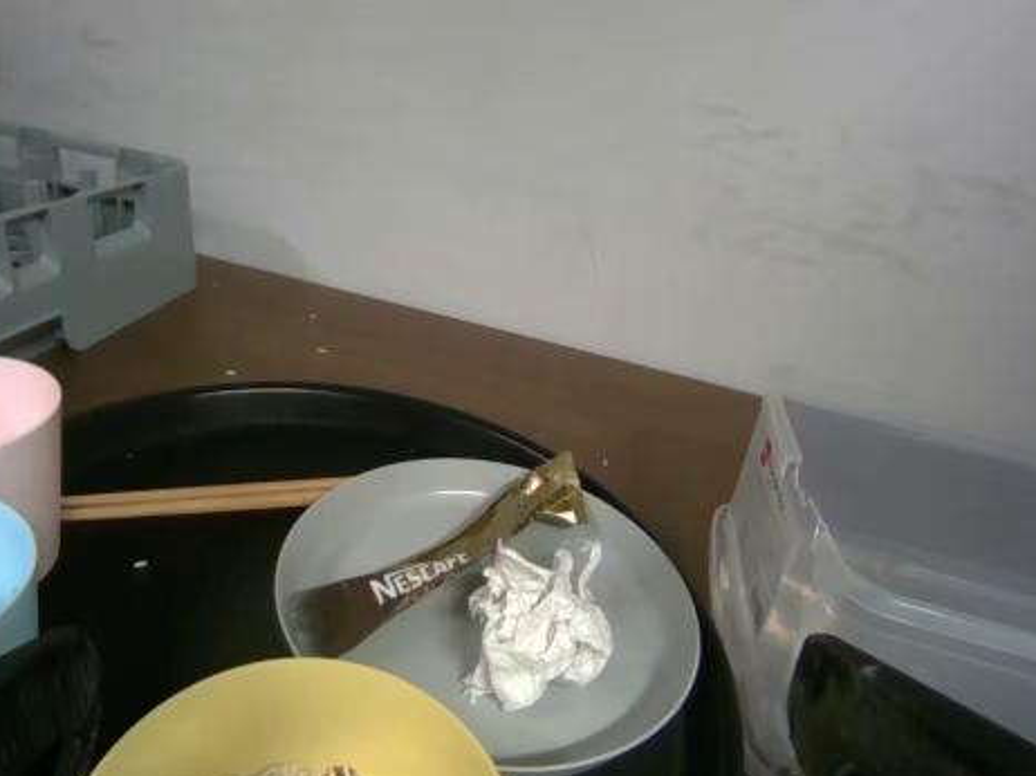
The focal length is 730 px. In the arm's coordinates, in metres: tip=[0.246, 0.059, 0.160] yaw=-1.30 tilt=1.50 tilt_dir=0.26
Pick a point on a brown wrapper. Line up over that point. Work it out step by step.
Brown wrapper: pixel (436, 575)
Where the gripper would land: below the picture
Offset right in the picture ≈ 0.016 m
Offset up in the picture ≈ 0.173 m
Picture right, in the arm's axes = (cos(yaw), sin(yaw)) = (cos(-1.30), sin(-1.30)) = (0.267, -0.964)
Picture up, in the arm's axes = (-sin(yaw), cos(yaw)) = (0.964, 0.267)
Move = offset right × picture right + offset up × picture up = 0.016 × (0.267, -0.964) + 0.173 × (0.964, 0.267) = (0.171, 0.031) m
New position = tip + move = (0.246, 0.059) + (0.171, 0.031) = (0.417, 0.090) m
Length of the move = √(0.171² + 0.031²) = 0.174 m
Lined up already (within 0.02 m)? 0.174 ≥ 0.02, so no
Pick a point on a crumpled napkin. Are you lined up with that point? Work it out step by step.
Crumpled napkin: pixel (541, 624)
Where the gripper would land: below the picture
Offset right in the picture ≈ 0.060 m
Offset up in the picture ≈ 0.153 m
Picture right, in the arm's axes = (cos(yaw), sin(yaw)) = (cos(-1.30), sin(-1.30)) = (0.267, -0.964)
Picture up, in the arm's axes = (-sin(yaw), cos(yaw)) = (0.964, 0.267)
Move = offset right × picture right + offset up × picture up = 0.060 × (0.267, -0.964) + 0.153 × (0.964, 0.267) = (0.164, -0.017) m
New position = tip + move = (0.246, 0.059) + (0.164, -0.017) = (0.410, 0.042) m
Length of the move = √(0.164² + (-0.017)²) = 0.165 m
Lined up (within 0.02 m)? 0.165 ≥ 0.02, so no
